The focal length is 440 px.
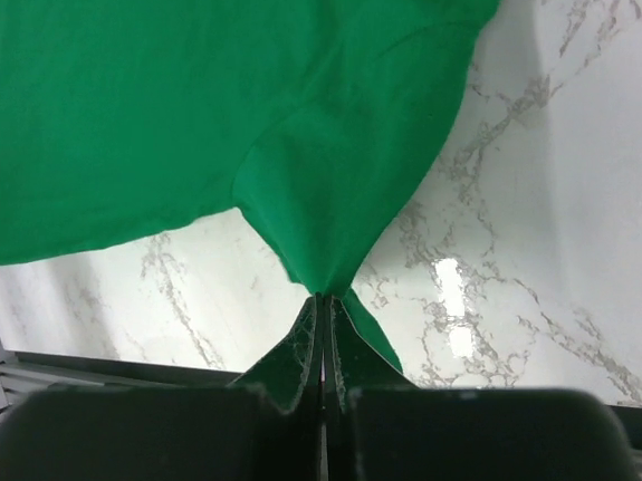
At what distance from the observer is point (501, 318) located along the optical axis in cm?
23.7

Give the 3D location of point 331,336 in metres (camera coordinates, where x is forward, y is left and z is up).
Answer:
(0.104, -0.002, -0.023)

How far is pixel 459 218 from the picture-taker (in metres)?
0.238

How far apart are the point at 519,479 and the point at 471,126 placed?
0.218 metres

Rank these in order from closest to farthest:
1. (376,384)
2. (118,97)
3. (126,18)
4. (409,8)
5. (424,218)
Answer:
(376,384) < (409,8) < (424,218) < (126,18) < (118,97)

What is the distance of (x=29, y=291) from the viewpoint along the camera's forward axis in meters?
0.592

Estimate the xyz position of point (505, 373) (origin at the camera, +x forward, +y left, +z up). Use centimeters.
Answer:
(24.4, -10.5, -7.5)

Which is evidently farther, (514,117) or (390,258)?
(390,258)

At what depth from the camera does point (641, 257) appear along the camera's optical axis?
0.637ft

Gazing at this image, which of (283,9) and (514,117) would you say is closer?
(514,117)

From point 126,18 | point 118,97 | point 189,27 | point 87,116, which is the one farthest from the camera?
point 87,116

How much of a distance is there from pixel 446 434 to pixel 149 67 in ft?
1.233

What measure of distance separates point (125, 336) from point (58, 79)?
0.268m

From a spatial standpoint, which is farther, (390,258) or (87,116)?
(87,116)

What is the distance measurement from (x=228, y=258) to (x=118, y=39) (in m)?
0.200

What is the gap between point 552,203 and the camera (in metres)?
0.210

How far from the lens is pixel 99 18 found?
36.6cm

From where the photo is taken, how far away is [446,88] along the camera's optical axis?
0.220 metres

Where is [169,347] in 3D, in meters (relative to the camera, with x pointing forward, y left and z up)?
(0.433, 0.150, -0.106)

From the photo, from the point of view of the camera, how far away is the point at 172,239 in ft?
1.271

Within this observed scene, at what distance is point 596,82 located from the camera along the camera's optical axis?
0.189 metres

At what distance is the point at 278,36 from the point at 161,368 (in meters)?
0.345

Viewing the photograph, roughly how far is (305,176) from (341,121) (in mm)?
38
